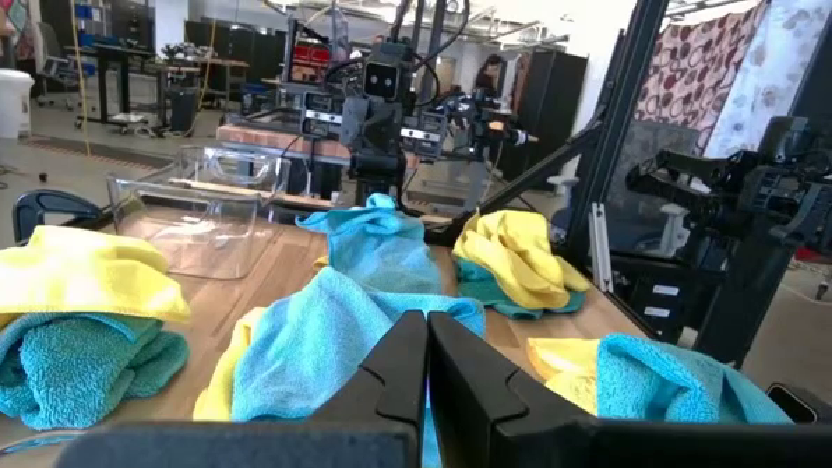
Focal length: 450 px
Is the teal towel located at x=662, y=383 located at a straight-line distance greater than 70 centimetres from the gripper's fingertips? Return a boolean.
False
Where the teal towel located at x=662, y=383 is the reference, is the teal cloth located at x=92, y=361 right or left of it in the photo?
Left.
